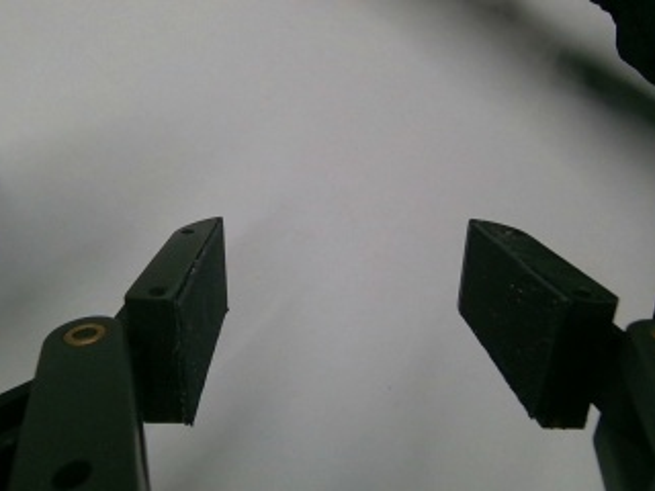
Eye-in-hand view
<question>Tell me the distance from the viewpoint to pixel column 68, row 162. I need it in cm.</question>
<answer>16.9</answer>
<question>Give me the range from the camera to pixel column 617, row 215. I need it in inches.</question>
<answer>10.7</answer>
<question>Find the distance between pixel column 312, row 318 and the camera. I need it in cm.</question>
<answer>17.3</answer>
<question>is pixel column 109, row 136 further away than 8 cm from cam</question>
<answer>Yes.</answer>
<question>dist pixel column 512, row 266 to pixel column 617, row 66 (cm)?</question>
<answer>37.0</answer>
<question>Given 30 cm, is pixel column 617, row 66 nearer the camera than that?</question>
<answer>No.</answer>
